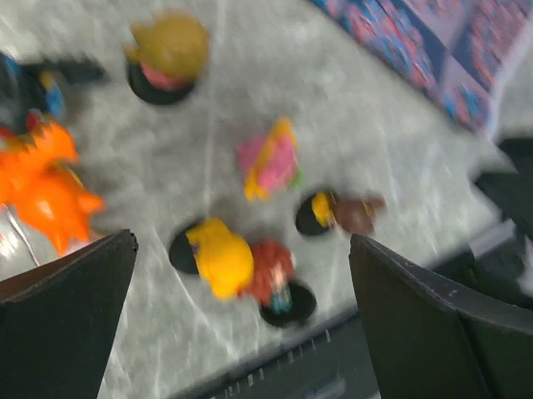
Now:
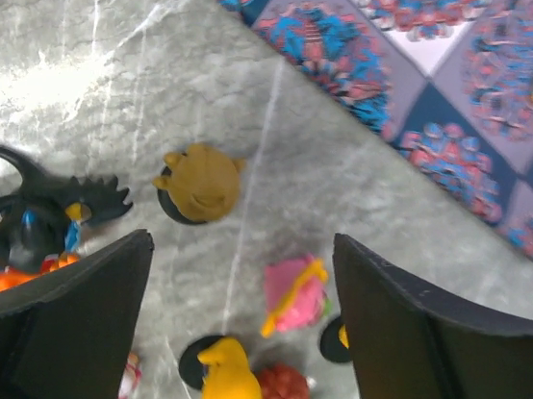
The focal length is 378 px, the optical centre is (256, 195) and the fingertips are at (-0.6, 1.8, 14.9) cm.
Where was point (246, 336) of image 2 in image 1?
[228, 219]
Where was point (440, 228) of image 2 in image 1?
[386, 101]
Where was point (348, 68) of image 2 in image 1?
out of view
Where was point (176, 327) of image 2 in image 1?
[161, 213]
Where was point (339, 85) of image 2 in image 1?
out of view
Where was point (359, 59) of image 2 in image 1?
out of view
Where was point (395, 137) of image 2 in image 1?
[339, 9]
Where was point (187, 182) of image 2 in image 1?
[159, 48]
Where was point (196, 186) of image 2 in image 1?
[169, 52]
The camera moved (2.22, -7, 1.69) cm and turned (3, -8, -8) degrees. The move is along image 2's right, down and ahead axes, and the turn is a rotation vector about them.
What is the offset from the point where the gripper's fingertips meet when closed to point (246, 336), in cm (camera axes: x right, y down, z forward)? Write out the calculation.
In image 1: (228, 219)
Lens distortion: small
Without the rotation = (228, 219) rotated by (-3, 8, 8) degrees = (276, 238)
Disparity in y = 238 - 336 = -98 px
Pixels from centre = 238 - 195 = 43 px
Depth = (focal length * move down - pixels from centre * move ahead) / disparity = (378 * (-7) - 43 * 1.69) / (-98) = (-2646 - 72.67) / (-98) = -2718.67 / (-98) = 27.7 cm
Right of the camera = (x - centre x) * depth / focal length = (246 - 256) * 27.7 / 378 = -0.7 cm
Down from the camera = (y - centre y) * depth / focal length = (336 - 195) * 27.7 / 378 = 10.3 cm
Offset = (right, down, depth) - fingertips = (-0.7, 10.3, 27.7) - (-0.6, 1.8, 14.9) = (-0.1, 8.5, 12.8) cm
If I closed now, would that point be between the fingertips? no
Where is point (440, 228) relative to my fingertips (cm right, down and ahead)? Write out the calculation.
In image 1: (386, 101)
Lens distortion: small
Without the rotation = (386, 101) rotated by (-3, 8, 8) degrees = (458, 140)
Disparity in y = 140 - 228 = -88 px
Pixels from centre = 140 - 195 = -55 px
Depth = (focal length * move down - pixels from centre * move ahead) / disparity = (378 * (-7) - (-55) * 1.69) / (-88) = (-2646 - (-92.95)) / (-88) = -2553.05 / (-88) = 29.0 cm
Right of the camera = (x - centre x) * depth / focal length = (440 - 256) * 29.0 / 378 = 14.1 cm
Down from the camera = (y - centre y) * depth / focal length = (228 - 195) * 29.0 / 378 = 2.5 cm
Offset = (right, down, depth) - fingertips = (14.1, 2.5, 29.0) - (-0.6, 1.8, 14.9) = (14.7, 0.7, 14.1) cm
If I closed now, would that point be between the fingertips? no
